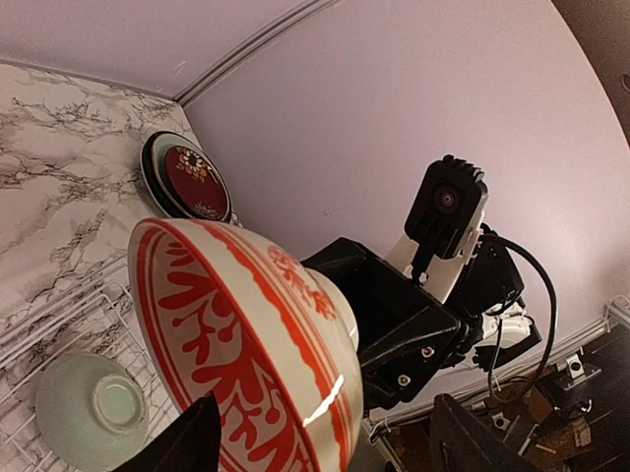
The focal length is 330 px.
(1) What depth would a depth sensor at the camera report for the surface at (306, 416)? In metres, please.
Solution: 0.062
(2) What's the as-the-crow-flies distance from the surface at (268, 63) to the surface at (515, 321)? In metres, please.
Solution: 0.734
(3) Find the distance between the surface at (306, 416) and the surface at (331, 27). In metres, please.
Solution: 0.801
(4) which one is more distant the surface at (268, 63) or the surface at (515, 321)
Solution: surface at (268, 63)
